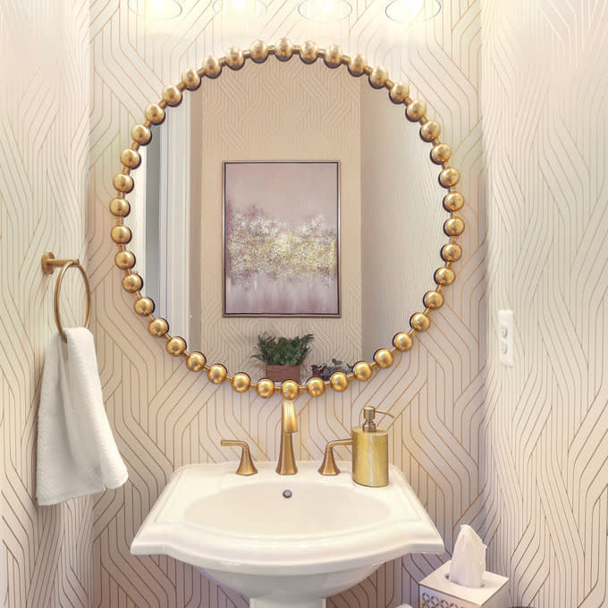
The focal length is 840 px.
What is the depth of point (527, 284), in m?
1.748
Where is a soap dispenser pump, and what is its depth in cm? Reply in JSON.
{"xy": [370, 451], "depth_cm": 185.0}
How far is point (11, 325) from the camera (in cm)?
160.0
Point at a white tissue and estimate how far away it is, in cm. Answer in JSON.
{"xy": [468, 559], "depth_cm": 174.1}
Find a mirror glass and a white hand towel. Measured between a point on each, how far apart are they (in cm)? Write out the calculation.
Mirror glass: pixel (287, 215), depth ≈ 201.8 cm
White hand towel: pixel (73, 424), depth ≈ 170.0 cm
Difference in the image plane ≈ 62.6 cm
Depth difference = 201.8 − 170.0 = 31.8 cm
Distance = √(difference in the image plane² + depth difference²) = √(62.6² + 31.8²) = 70.2 cm
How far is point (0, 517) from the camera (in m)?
1.554
